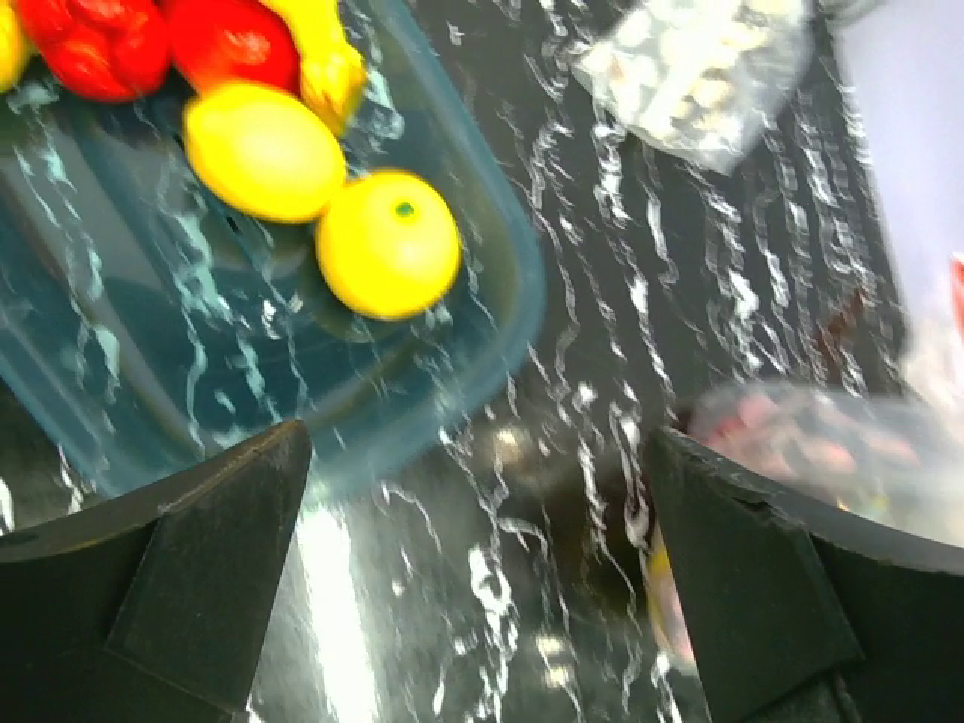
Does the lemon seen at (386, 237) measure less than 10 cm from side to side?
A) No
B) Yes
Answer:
B
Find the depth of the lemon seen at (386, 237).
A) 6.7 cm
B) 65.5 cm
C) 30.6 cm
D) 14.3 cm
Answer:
C
